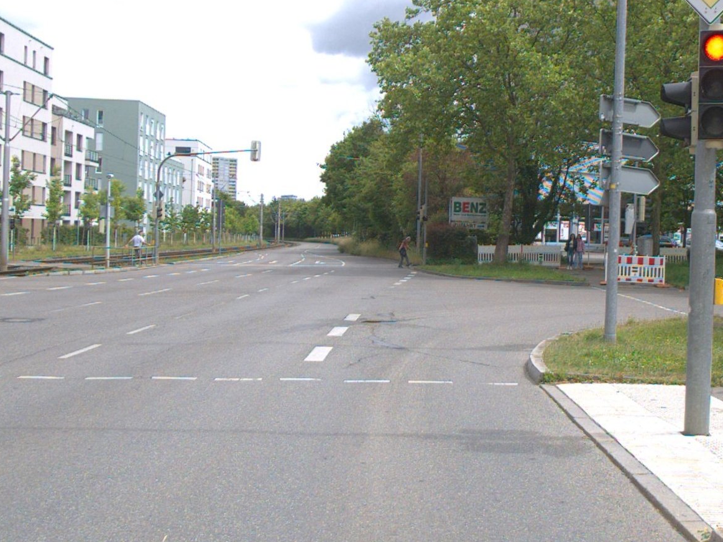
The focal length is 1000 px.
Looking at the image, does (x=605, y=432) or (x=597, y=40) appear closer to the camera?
(x=605, y=432)

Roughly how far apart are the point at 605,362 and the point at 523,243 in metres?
37.8

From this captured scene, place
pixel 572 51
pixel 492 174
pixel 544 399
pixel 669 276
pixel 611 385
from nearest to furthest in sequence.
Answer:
1. pixel 544 399
2. pixel 611 385
3. pixel 669 276
4. pixel 572 51
5. pixel 492 174

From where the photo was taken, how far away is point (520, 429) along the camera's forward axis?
8.31 m

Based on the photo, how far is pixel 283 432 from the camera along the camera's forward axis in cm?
821

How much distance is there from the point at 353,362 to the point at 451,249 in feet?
141

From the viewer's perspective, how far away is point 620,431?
8020 mm

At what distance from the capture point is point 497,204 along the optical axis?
53.5 m

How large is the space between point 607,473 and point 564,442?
3.21ft

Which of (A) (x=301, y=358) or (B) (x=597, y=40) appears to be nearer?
(A) (x=301, y=358)

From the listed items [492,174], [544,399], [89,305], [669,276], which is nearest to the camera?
[544,399]

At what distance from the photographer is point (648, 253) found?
4215cm

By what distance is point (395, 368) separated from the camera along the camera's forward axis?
12.1 metres

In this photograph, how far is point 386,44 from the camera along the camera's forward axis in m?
44.3

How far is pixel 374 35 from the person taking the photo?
146 ft

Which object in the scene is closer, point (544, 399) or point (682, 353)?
point (544, 399)

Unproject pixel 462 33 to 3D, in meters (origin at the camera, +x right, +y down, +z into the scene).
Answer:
(4.67, -10.51, 46.15)

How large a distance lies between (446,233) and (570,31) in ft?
43.8

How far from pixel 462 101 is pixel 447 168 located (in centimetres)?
707

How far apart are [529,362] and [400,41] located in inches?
1278

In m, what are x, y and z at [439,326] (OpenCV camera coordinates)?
(1.37, 0.92, 17.48)

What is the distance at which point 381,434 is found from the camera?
320 inches

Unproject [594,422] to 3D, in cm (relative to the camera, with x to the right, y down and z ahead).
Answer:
(197, 122, 840)
